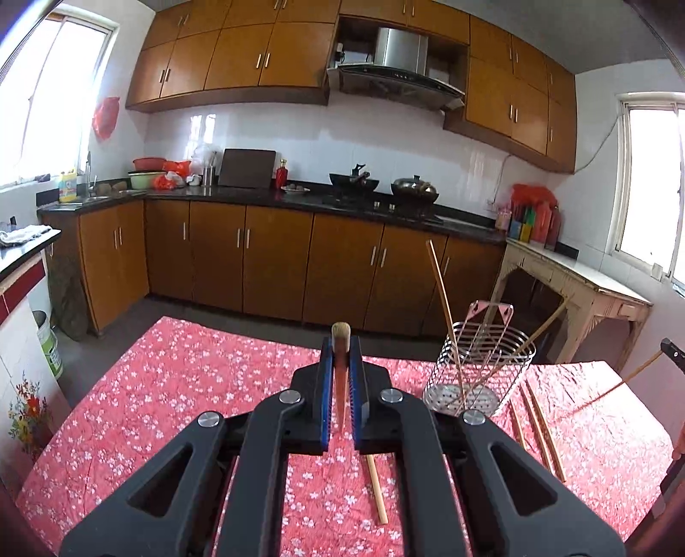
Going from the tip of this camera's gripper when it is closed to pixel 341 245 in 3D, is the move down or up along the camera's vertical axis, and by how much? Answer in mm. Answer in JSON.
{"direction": "up", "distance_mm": 212}

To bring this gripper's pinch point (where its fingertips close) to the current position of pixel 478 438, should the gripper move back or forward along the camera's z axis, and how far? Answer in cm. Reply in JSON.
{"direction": "back", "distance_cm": 7.7}

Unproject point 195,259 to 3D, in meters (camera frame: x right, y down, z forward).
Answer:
(-0.892, -0.118, 1.434)

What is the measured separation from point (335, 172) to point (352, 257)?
29.31 inches

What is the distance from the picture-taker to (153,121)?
5.191ft

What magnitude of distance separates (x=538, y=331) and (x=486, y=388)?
139 mm

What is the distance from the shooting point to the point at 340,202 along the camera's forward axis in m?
1.51

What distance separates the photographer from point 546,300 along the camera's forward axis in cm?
139.9

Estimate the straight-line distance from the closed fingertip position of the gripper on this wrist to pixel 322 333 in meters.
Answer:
1.51

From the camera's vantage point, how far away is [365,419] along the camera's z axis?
6.9cm

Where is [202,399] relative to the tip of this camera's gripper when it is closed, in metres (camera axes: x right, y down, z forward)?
(-0.188, 0.128, 0.164)

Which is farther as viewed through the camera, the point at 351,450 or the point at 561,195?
the point at 561,195

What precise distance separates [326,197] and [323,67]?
0.86 metres

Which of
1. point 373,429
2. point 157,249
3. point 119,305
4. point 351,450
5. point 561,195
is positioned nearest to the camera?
point 373,429

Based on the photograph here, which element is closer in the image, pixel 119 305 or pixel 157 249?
pixel 119 305

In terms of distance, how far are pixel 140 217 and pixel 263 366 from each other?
1.57 metres

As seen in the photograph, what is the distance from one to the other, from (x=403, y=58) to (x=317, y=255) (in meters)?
1.40

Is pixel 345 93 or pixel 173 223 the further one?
pixel 345 93

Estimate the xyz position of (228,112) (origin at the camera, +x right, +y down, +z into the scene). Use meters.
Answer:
(-0.874, -1.280, 1.617)

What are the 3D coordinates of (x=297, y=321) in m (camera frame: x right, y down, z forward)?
(-0.271, 0.263, 1.601)

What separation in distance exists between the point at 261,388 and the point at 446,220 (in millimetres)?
1720

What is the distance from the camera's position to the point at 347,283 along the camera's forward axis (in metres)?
1.49

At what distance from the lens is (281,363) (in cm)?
40.2

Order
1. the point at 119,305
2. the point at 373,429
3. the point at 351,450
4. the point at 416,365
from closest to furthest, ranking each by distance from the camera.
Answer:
the point at 373,429 → the point at 351,450 → the point at 416,365 → the point at 119,305

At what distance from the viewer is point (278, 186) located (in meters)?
1.74

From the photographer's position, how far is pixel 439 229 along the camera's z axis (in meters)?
1.37

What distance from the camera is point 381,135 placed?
1692 mm
